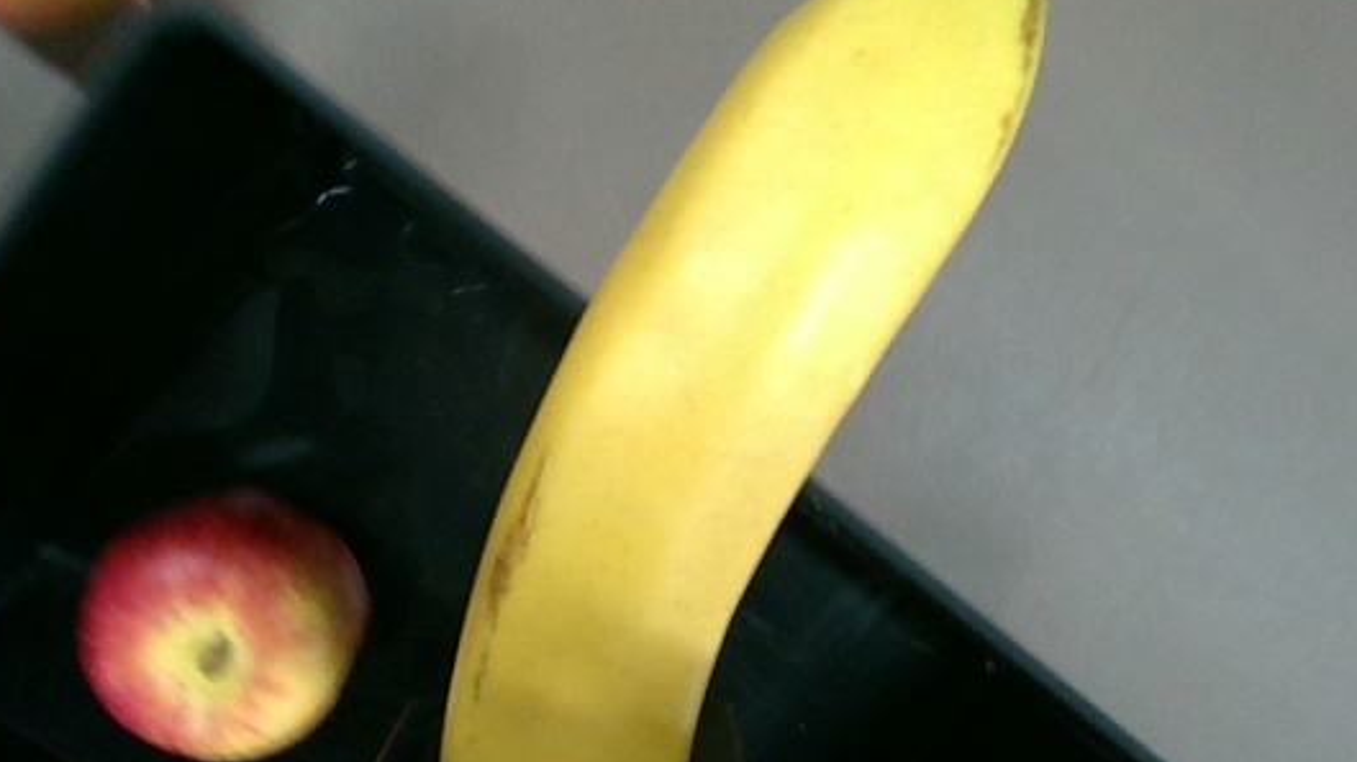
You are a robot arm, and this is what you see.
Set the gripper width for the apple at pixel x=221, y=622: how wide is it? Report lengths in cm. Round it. Close to 7 centimeters.
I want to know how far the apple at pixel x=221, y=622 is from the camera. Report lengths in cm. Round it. That's 25 centimeters.
